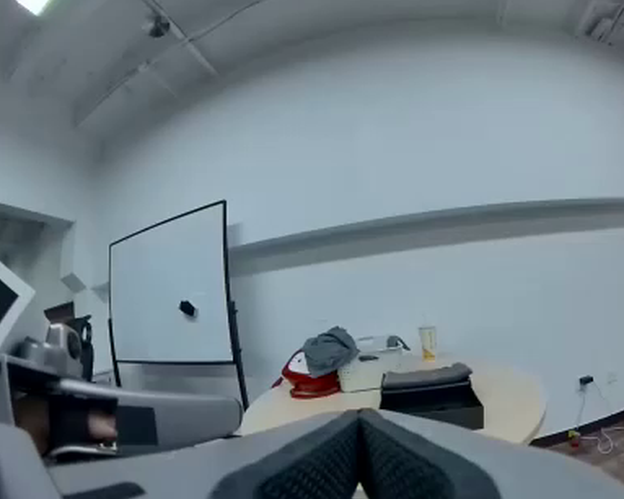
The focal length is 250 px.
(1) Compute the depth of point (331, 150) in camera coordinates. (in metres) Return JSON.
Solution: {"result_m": 1.41}
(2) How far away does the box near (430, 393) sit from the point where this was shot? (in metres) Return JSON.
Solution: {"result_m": 0.50}
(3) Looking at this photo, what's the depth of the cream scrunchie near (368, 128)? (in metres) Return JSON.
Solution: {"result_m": null}
